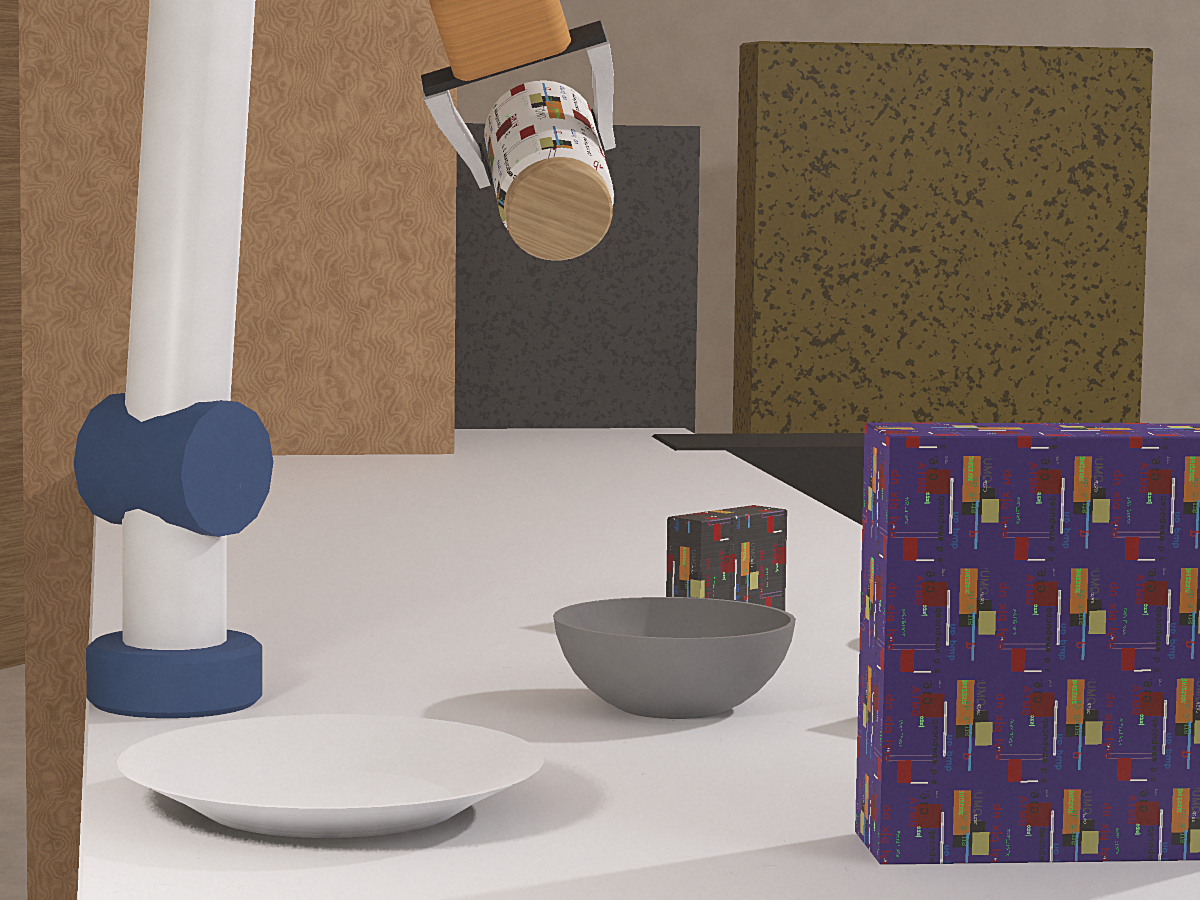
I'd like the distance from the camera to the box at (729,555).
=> 187cm
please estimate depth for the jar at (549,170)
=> 180cm
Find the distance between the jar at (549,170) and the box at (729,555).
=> 28cm
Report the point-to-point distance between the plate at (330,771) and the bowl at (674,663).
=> 22cm
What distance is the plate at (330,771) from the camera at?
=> 143cm
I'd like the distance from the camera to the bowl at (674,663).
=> 155cm
